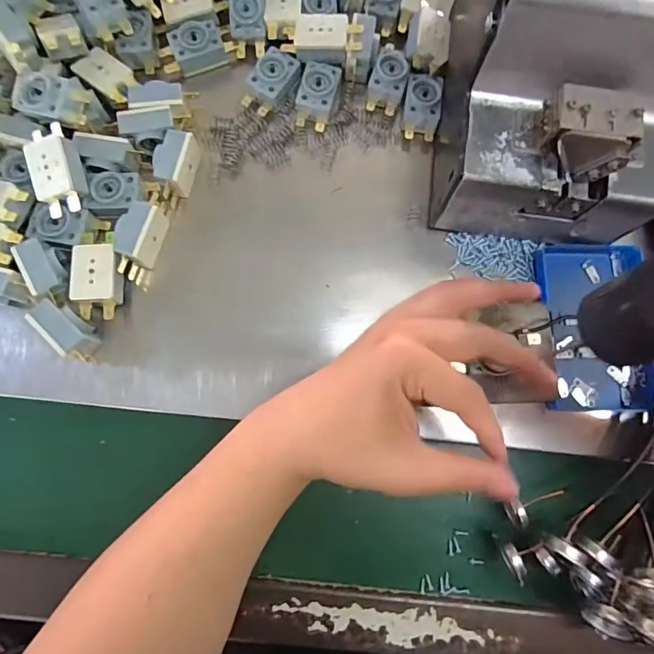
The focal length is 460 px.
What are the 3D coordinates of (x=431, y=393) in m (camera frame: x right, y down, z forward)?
(0.052, 0.033, 0.224)

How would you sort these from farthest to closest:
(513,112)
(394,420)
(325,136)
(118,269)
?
(325,136)
(118,269)
(513,112)
(394,420)

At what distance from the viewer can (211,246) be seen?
33.3 cm

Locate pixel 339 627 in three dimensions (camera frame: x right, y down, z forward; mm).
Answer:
(8, 197, 302)

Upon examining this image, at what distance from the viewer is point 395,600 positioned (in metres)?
0.31

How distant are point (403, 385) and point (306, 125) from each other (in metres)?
0.22

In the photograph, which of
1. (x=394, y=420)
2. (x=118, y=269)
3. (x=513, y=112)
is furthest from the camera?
(x=118, y=269)

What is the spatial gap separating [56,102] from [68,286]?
0.389ft

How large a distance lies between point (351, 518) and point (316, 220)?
0.21 meters

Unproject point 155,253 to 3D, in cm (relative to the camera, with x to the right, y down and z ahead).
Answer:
(-12.0, -5.2, 32.7)

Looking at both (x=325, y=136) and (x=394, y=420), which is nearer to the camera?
(x=394, y=420)

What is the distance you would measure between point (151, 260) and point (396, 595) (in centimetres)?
28.3

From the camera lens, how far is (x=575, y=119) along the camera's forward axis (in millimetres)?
231

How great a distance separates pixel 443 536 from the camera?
0.31 m

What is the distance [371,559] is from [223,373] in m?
0.16

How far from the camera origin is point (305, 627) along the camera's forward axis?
0.994 ft

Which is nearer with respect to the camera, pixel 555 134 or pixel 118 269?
pixel 555 134

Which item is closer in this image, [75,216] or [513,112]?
[513,112]

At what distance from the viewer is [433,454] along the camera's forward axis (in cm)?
23.3

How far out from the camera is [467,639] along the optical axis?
0.30m

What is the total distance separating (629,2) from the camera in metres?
0.20

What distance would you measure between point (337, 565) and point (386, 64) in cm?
35.9

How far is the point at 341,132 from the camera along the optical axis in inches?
13.46
